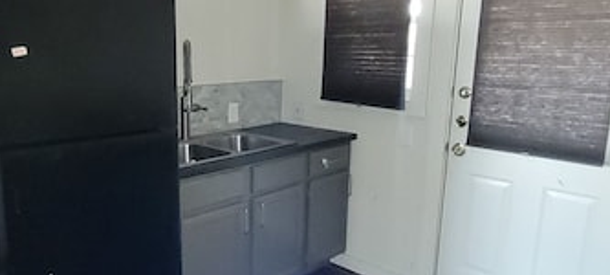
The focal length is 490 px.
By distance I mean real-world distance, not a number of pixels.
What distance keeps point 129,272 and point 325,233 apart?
1.49 meters

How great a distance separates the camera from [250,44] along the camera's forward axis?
10.1 feet

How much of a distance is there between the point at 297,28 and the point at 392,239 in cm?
142

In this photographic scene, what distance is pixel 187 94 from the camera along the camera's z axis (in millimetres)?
2642

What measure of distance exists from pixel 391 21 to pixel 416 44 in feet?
0.64

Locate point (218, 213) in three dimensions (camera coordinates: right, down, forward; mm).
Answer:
(-412, 356, 2272)

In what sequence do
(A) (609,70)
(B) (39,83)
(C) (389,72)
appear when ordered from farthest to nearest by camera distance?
(C) (389,72)
(A) (609,70)
(B) (39,83)

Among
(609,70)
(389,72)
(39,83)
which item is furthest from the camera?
(389,72)

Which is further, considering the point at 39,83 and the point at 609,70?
the point at 609,70

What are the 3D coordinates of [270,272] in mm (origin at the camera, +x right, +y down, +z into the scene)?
(-198, 718, 2616)

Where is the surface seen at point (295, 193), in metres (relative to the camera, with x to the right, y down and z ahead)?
(-0.06, 0.31, 2.71)

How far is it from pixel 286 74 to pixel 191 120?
2.64 feet

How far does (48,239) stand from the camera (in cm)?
145

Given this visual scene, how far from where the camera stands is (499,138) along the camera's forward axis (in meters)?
2.54

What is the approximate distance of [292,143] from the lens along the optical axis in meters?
2.61

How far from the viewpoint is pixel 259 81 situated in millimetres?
3157

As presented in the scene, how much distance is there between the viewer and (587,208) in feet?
7.81

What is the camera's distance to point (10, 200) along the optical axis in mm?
1339

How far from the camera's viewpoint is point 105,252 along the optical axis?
1609 millimetres

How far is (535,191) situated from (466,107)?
1.65 feet

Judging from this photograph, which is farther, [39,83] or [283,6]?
[283,6]

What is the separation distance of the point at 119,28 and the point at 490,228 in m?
2.05
